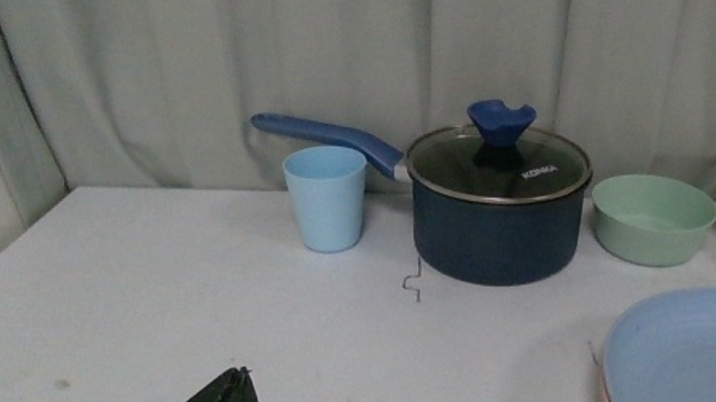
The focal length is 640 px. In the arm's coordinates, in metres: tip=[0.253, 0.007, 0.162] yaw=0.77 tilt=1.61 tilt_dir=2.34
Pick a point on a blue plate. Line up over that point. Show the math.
Blue plate: pixel (697, 362)
Spot straight below the gripper: below the picture
Error right in the picture ≈ 0.186 m
Error up in the picture ≈ 0.295 m
Picture right, in the arm's axes = (cos(yaw), sin(yaw)) = (cos(0.77), sin(0.77)) = (0.718, 0.696)
Picture up, in the arm's axes = (-sin(yaw), cos(yaw)) = (-0.696, 0.718)
Move = error right × picture right + error up × picture up = 0.186 × (0.718, 0.696) + 0.295 × (-0.696, 0.718) = (-0.072, 0.341) m
Target = tip + move = (0.253, 0.007) + (-0.072, 0.341) = (0.181, 0.348) m
Distance to move = √((-0.072)² + 0.341²) = 0.349 m
Lined up before the move (within 0.02 m)? 0.349 ≥ 0.02, so no
